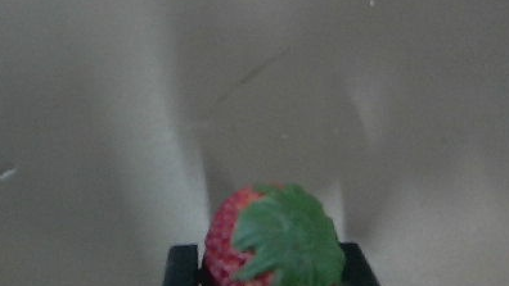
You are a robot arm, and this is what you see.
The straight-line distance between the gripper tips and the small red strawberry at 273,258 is 3.1cm.
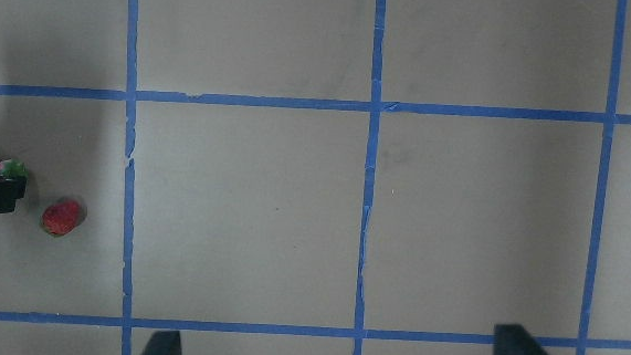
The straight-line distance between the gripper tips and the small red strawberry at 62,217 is 41.7cm.
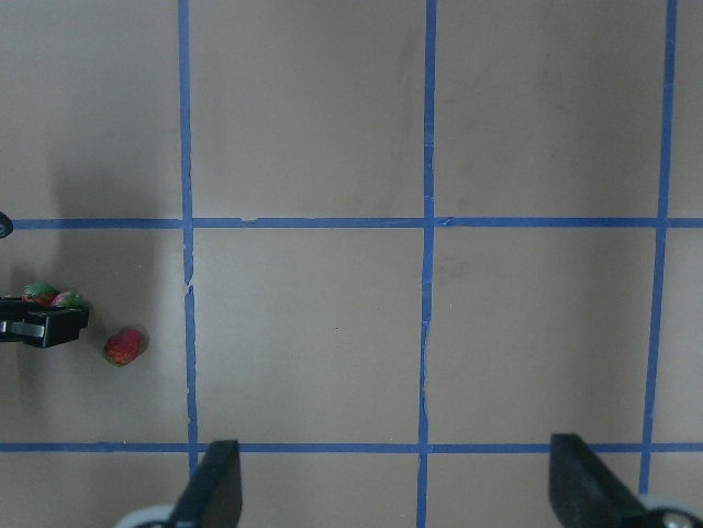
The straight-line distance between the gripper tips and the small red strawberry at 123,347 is 41.8cm.
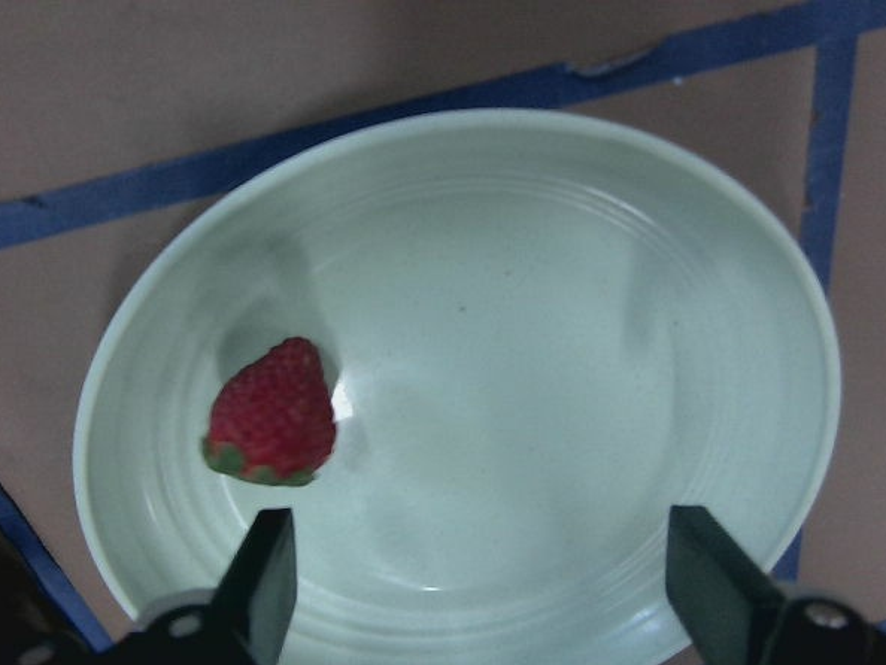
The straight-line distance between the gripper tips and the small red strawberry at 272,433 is 5.2cm.
